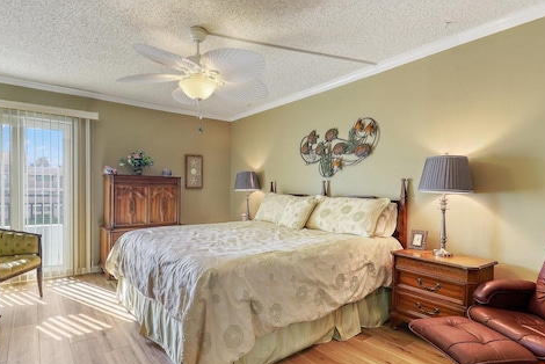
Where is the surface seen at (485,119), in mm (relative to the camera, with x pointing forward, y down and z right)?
(2679, -514, 1756)

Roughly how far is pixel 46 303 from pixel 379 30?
417 centimetres

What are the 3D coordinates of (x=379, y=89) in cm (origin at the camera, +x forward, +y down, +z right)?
(346, -100, 115)

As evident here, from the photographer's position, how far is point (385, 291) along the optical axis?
10.0ft

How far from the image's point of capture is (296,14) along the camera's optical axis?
2.39 meters

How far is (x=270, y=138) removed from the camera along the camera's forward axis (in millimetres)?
4937

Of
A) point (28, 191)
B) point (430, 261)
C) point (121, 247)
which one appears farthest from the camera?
point (28, 191)

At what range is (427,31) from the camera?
107 inches

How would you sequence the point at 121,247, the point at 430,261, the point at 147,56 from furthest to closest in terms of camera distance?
1. the point at 121,247
2. the point at 430,261
3. the point at 147,56

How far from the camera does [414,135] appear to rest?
316 cm

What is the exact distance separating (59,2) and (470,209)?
3563 mm

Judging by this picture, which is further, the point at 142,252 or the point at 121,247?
the point at 121,247

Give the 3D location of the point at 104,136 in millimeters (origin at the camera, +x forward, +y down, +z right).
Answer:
(4516, -661, -2423)

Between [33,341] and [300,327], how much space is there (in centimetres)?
214

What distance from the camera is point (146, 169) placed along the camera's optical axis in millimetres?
4866

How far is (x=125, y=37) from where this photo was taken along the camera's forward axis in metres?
2.73

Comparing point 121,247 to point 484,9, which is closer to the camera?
point 484,9

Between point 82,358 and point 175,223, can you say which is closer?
point 82,358

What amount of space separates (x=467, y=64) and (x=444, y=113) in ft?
1.41

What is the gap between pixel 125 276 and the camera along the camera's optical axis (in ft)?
9.84

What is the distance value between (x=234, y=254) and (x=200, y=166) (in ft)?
11.5

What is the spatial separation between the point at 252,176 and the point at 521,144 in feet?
10.8

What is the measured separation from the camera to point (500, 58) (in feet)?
8.50
